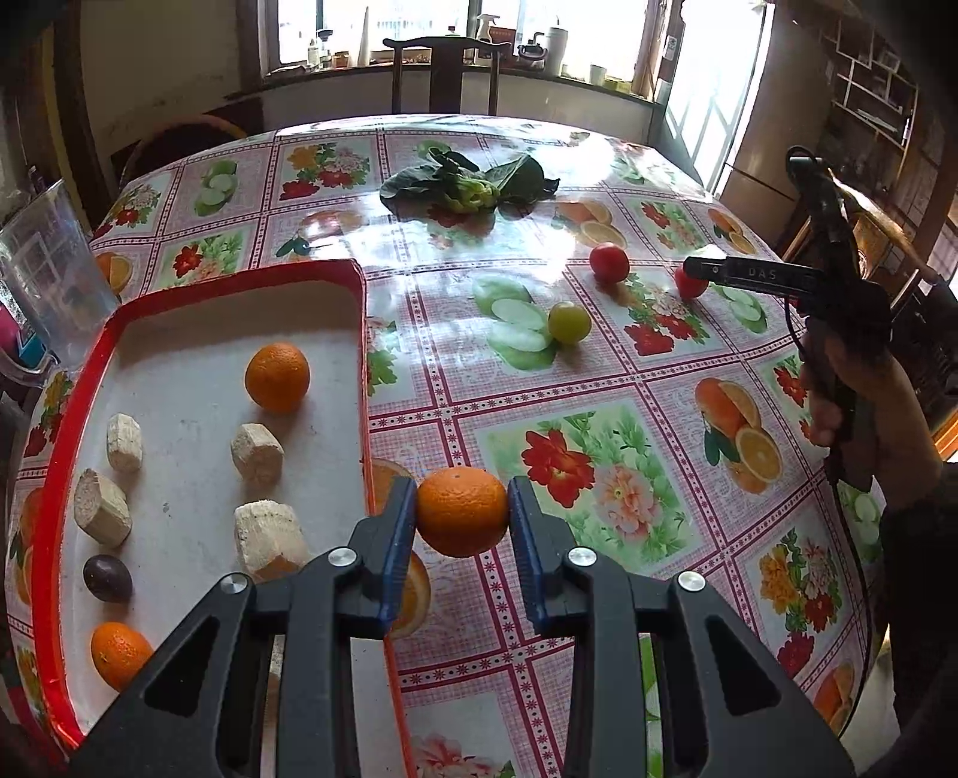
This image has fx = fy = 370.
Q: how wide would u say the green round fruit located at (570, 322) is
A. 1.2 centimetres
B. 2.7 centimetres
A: B. 2.7 centimetres
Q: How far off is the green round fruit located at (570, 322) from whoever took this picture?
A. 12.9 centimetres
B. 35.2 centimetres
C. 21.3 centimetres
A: C. 21.3 centimetres
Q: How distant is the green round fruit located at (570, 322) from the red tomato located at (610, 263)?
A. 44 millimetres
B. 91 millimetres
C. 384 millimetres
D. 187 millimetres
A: B. 91 millimetres
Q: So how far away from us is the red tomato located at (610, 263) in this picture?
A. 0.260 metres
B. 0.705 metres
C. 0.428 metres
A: A. 0.260 metres
